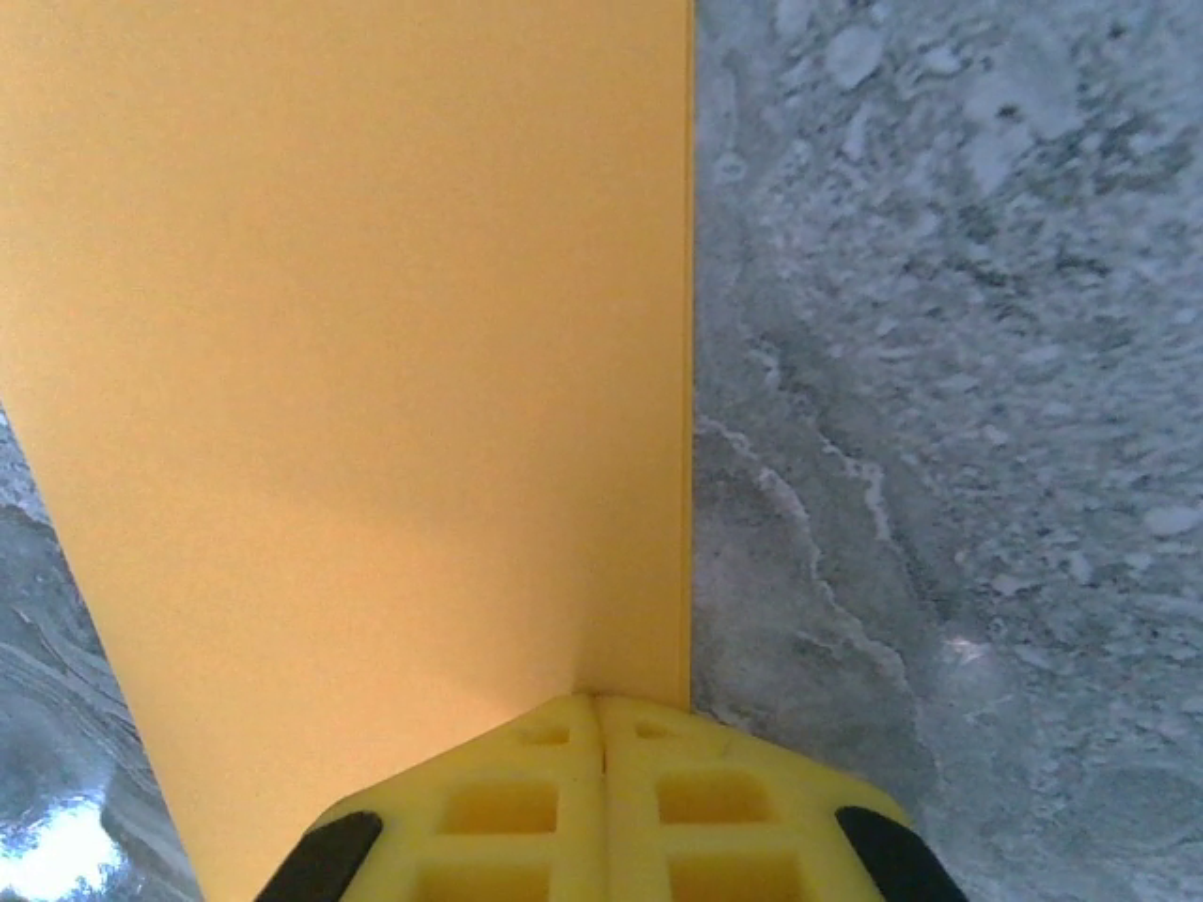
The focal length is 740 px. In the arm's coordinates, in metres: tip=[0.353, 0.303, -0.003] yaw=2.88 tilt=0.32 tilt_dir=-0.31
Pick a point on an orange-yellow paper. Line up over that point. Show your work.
Orange-yellow paper: at (344, 262)
Going straight down, the gripper lands at: (612, 729)
Gap right in the picture ≈ -0.027 m
Gap up in the picture ≈ 0.058 m
Picture right, in the arm's axes = (cos(yaw), sin(yaw)) = (cos(2.88), sin(2.88)) = (-0.966, 0.259)
Picture up, in the arm's axes = (-sin(yaw), cos(yaw)) = (-0.259, -0.966)
Move = gap right × picture right + gap up × picture up = -0.027 × (-0.966, 0.259) + 0.058 × (-0.259, -0.966) = (0.011, -0.063) m
New position = tip + move = (0.353, 0.303) + (0.011, -0.063) = (0.364, 0.240) m
Distance to move = √(0.011² + (-0.063)²) = 0.064 m
Lined up before moving (within 0.02 m)? 0.064 ≥ 0.02, so no
